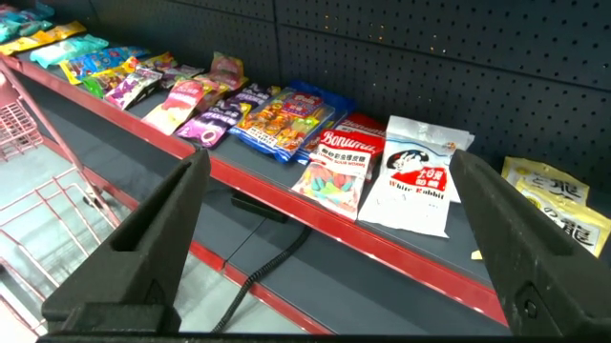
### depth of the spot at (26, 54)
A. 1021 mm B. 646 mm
A

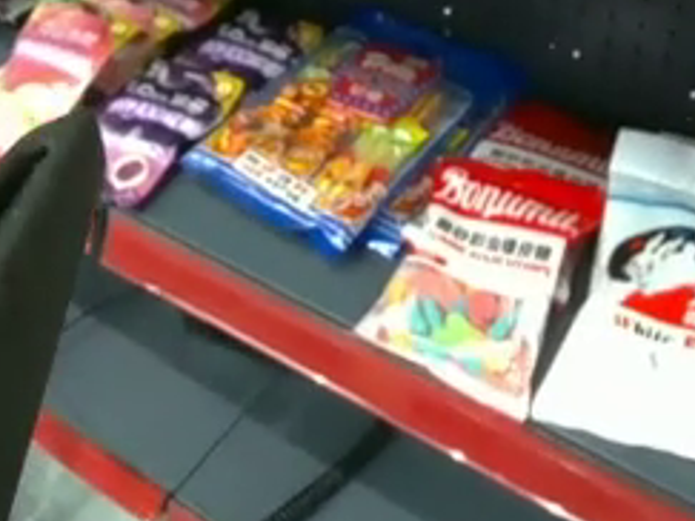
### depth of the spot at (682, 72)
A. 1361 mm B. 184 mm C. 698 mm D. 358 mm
C

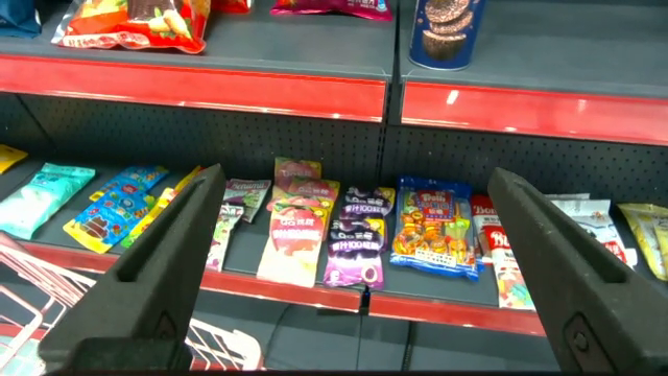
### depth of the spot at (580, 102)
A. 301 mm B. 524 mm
A

